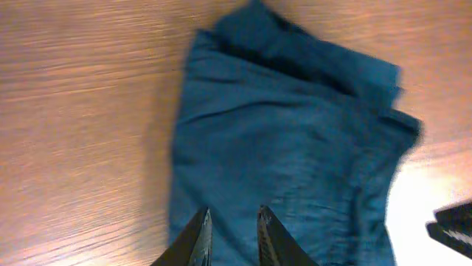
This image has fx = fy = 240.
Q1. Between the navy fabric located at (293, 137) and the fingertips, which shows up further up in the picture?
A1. The navy fabric located at (293, 137) is further up in the picture.

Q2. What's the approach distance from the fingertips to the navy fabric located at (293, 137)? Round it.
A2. 17cm in the pointing direction.

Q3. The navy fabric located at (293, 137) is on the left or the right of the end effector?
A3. Right.

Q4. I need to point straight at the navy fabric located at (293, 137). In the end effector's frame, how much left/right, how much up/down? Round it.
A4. You'd move 7cm right and 5cm down.

